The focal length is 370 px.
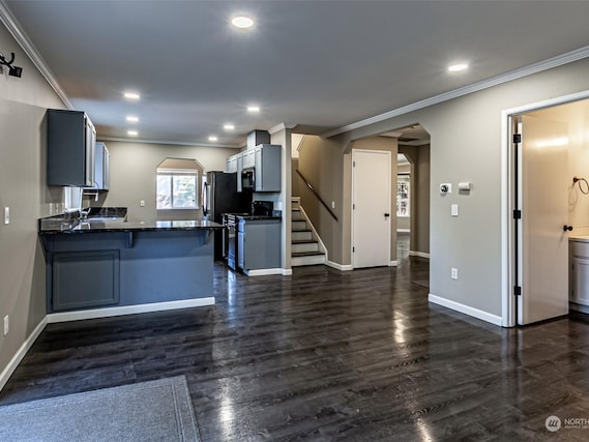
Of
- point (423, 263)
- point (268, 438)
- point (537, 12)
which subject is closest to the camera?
point (268, 438)

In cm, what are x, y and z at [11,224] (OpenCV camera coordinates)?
(-199, 2, 261)

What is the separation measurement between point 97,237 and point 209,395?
232 cm

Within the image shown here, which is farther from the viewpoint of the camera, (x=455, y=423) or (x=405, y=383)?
(x=405, y=383)

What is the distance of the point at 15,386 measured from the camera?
7.98ft

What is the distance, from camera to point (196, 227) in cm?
411

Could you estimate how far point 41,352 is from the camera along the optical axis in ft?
9.81

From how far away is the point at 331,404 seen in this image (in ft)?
7.42

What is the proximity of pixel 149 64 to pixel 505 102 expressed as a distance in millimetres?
3373

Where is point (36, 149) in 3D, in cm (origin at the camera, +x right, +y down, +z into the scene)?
(-224, -62, 322)

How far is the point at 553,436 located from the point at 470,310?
215cm

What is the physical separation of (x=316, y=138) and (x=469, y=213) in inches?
160

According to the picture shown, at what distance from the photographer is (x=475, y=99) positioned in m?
3.93

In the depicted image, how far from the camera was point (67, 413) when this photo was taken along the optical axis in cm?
213

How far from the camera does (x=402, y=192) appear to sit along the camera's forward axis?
44.3ft

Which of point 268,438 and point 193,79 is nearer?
point 268,438

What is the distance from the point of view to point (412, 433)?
77.9 inches

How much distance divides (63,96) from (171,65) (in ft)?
5.97

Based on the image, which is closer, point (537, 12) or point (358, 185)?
point (537, 12)

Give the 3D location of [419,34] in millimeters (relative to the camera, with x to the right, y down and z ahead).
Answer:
(915, -1362, 2734)

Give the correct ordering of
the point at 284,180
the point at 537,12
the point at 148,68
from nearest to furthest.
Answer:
the point at 537,12
the point at 148,68
the point at 284,180

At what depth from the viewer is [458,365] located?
280 centimetres

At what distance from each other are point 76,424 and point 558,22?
12.7 ft
